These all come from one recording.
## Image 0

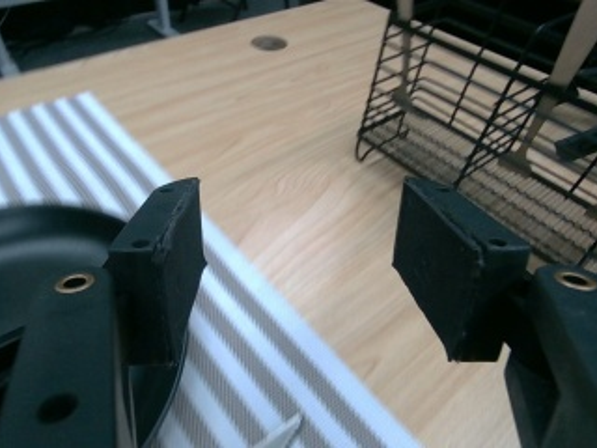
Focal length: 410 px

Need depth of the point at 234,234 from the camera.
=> 0.303 meters
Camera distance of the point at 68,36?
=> 1.966 meters
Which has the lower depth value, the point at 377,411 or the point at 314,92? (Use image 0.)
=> the point at 377,411
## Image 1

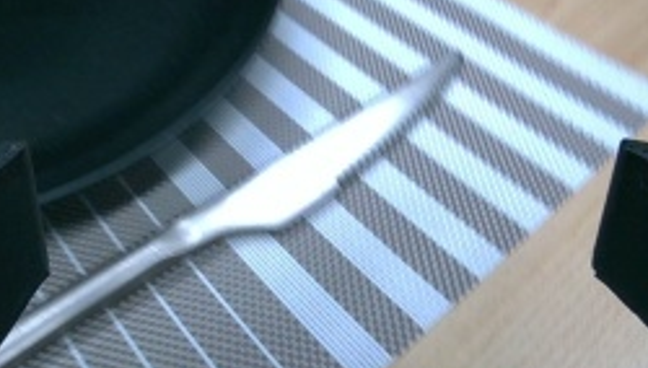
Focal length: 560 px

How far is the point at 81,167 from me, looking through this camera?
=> 0.149 meters
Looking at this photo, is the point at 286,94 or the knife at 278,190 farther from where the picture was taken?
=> the point at 286,94
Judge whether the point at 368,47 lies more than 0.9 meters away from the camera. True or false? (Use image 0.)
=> false
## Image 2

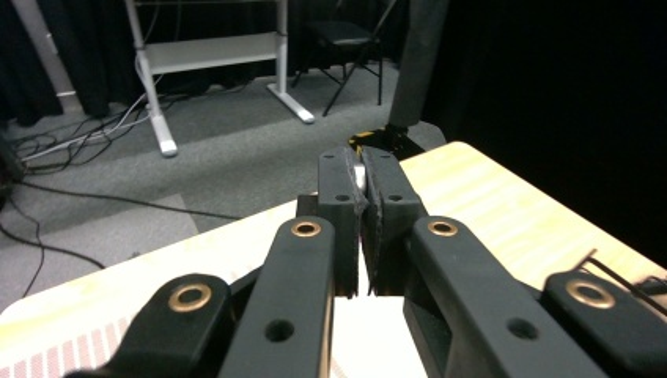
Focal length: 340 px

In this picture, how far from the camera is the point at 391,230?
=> 0.085 meters
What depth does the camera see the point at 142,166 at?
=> 1.569 meters
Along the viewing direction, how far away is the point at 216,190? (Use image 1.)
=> 0.173 meters
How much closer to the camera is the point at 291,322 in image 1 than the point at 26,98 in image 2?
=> 1.531 meters
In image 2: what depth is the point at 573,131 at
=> 1.119 meters
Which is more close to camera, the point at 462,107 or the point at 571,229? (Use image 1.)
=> the point at 571,229
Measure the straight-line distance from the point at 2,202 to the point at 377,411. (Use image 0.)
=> 0.310 meters
